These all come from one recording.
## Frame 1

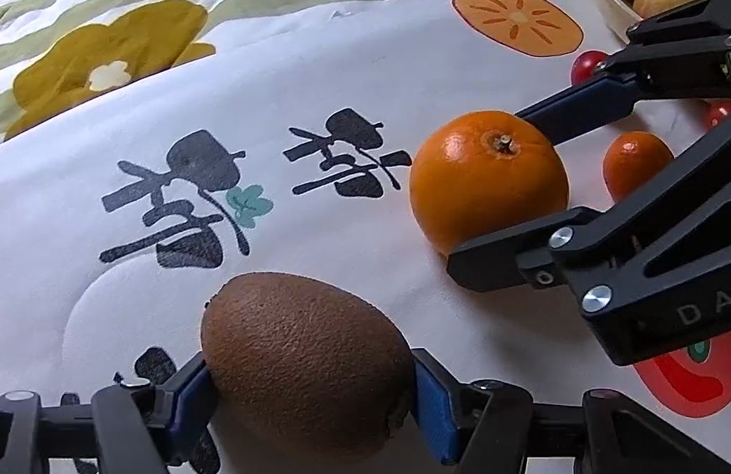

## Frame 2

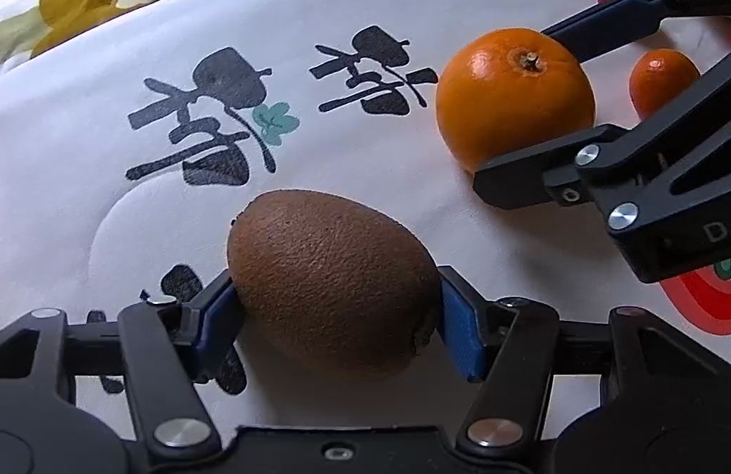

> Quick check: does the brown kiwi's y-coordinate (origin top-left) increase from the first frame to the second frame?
no
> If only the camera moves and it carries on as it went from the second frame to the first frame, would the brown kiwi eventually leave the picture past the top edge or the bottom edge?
the bottom edge
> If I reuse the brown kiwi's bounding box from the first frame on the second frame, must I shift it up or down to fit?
up
